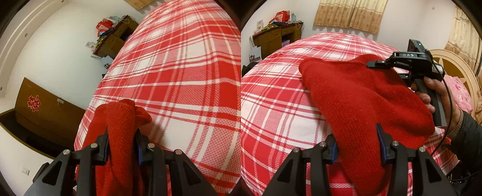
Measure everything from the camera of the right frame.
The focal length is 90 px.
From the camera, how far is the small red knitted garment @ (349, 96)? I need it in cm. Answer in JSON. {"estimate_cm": 11.0}
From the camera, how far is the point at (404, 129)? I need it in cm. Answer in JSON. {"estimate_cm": 14.0}
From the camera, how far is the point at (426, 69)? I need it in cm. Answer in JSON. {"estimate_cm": 13.3}
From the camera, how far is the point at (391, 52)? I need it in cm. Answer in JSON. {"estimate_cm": 78.1}
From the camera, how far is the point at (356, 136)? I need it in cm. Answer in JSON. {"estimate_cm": 8.5}
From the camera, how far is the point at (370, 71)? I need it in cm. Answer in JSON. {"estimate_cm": 18.8}
